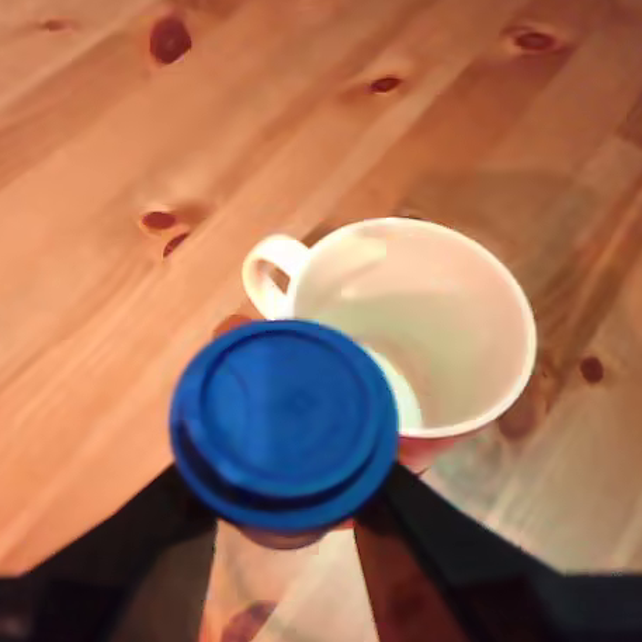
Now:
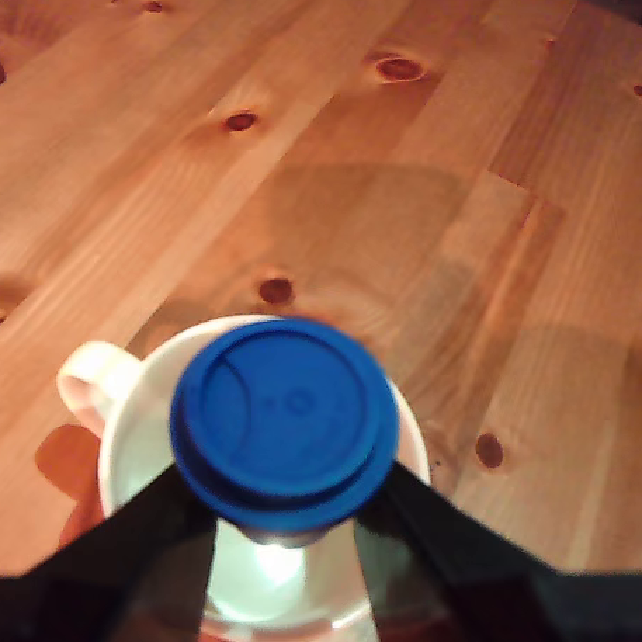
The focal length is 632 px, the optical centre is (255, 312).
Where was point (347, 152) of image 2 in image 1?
[480, 113]
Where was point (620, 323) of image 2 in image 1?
out of view
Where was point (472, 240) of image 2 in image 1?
[593, 194]
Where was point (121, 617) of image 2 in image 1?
on the gripper
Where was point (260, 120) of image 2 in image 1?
[402, 83]
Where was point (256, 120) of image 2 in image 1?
[398, 83]
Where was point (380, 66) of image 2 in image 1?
[516, 38]
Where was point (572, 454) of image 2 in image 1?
out of view
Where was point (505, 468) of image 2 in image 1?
[604, 384]
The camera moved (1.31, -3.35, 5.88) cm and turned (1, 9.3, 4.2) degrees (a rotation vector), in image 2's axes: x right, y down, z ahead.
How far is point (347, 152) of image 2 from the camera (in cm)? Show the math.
In image 1: (480, 113)
Lens distortion: small
Corrected for the turn = (480, 113) rotated by (-1, -9.3, -4.2) degrees = (355, 121)
Shift in y = 121 − 152 = -31 px
Pixels from centre = 121 − 312 = -191 px
Depth = (focal length × move down − pixels from centre × move ahead) / shift = (632 × (-3.35) − (-191) × 5.88) / (-31) = (-2117.2 − (-1123.08)) / (-31) = -994.12 / (-31) = 32.1 cm
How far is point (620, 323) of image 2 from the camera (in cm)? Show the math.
In image 1: out of view, so can't triangulate
Estimated depth ≈ 29.7 cm
